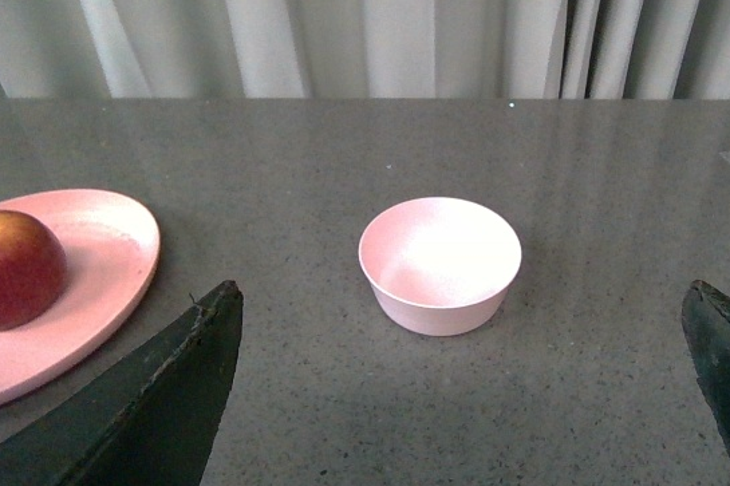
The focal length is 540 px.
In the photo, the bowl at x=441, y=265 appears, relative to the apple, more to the right.
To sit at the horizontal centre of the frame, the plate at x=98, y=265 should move right.
